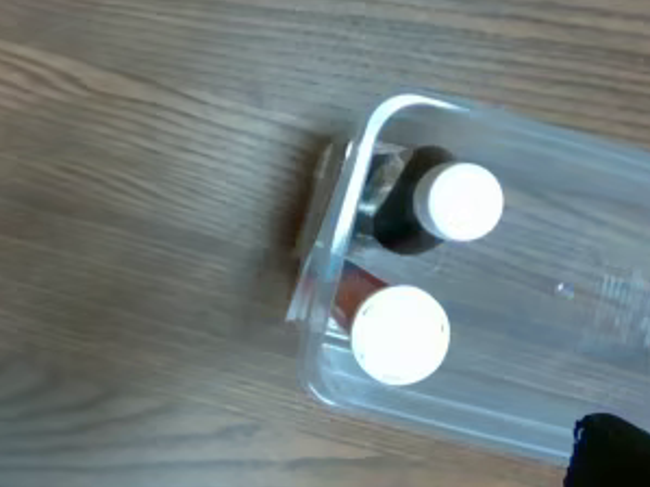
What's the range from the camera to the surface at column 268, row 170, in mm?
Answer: 374 mm
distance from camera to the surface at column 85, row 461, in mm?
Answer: 368 mm
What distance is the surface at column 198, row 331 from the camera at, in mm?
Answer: 374 mm
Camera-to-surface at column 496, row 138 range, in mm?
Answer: 395 mm
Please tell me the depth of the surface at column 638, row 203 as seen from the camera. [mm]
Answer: 422 mm
